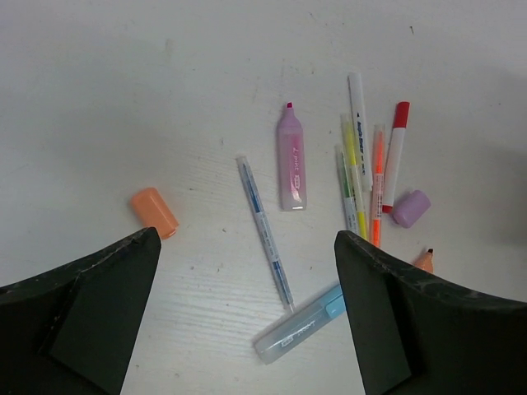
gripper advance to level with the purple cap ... 125 mm
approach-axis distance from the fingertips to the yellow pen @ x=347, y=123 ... 193 mm
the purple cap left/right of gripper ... right
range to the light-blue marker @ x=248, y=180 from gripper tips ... 156 mm
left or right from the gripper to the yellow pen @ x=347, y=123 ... right
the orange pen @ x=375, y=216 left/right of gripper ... right
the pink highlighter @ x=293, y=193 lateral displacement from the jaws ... right 38 mm
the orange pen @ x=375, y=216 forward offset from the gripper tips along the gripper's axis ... 119 mm
